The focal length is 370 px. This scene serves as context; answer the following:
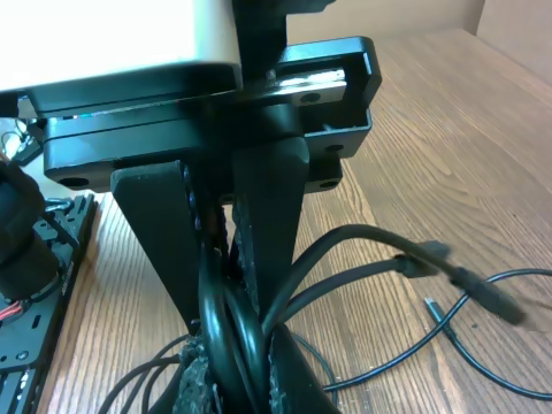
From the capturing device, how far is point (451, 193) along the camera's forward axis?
475mm

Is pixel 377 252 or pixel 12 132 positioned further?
pixel 12 132

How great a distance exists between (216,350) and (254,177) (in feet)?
0.138

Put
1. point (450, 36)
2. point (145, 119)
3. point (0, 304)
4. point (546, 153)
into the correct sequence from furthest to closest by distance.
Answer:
point (450, 36)
point (546, 153)
point (0, 304)
point (145, 119)

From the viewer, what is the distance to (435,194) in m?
0.475

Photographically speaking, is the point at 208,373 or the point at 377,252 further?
the point at 377,252

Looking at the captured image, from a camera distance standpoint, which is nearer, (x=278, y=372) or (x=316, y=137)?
(x=278, y=372)

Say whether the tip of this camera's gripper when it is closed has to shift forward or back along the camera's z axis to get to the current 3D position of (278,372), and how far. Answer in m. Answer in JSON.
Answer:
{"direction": "back", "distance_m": 0.027}

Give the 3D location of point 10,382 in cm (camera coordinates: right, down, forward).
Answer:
(-24.1, 15.9, 32.4)

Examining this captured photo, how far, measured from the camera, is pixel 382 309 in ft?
1.209

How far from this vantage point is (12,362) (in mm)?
331

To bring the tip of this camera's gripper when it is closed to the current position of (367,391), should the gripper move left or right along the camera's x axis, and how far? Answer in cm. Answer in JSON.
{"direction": "right", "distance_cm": 8.1}

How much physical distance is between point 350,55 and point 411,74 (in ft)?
2.268

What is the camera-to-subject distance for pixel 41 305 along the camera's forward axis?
37.6 centimetres

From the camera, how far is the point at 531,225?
427 mm

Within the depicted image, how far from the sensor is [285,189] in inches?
3.77

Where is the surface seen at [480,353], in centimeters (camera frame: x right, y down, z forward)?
(17.6, 12.7, 33.1)

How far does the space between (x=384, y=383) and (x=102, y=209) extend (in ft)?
1.360

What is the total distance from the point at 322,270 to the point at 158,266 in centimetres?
32.4

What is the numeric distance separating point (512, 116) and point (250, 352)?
0.644 metres

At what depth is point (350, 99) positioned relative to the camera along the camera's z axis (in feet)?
0.364

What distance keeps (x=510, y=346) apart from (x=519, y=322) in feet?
0.094

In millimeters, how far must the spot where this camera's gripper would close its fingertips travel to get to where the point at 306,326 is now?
282

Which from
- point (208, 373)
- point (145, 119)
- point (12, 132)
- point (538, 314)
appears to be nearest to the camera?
point (208, 373)

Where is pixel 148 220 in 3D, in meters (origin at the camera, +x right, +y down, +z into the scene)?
(-0.033, 0.003, 0.094)

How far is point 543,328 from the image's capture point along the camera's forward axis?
342 millimetres

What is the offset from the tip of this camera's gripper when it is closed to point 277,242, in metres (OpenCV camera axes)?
(0.006, -0.025, 0.003)
